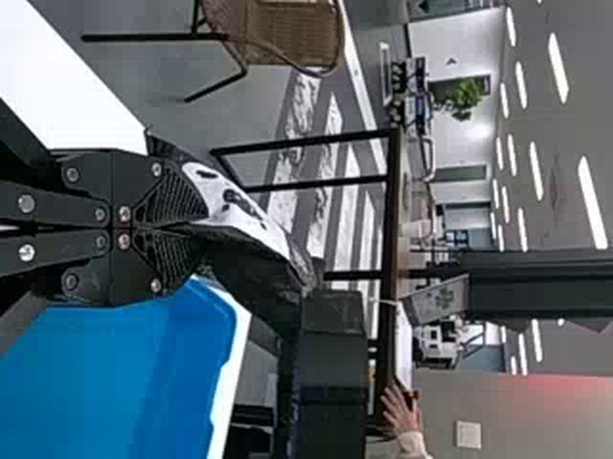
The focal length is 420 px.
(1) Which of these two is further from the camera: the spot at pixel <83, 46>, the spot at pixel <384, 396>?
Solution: spot at pixel <83, 46>
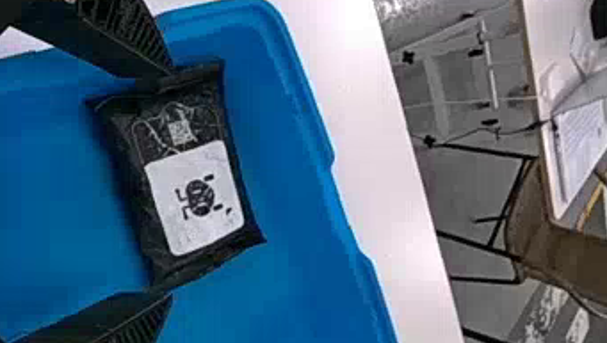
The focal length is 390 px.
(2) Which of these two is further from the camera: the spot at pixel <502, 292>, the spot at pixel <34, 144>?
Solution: spot at pixel <502, 292>
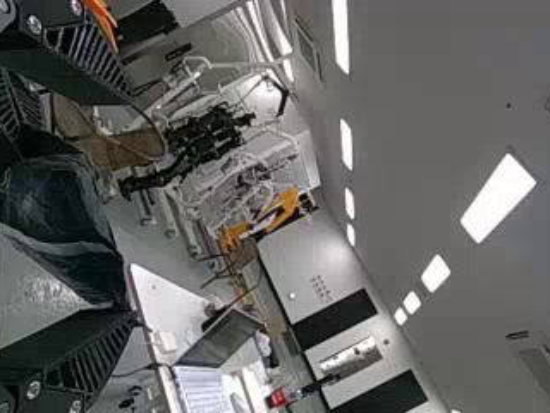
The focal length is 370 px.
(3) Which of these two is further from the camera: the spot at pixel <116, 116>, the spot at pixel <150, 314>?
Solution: spot at pixel <116, 116>
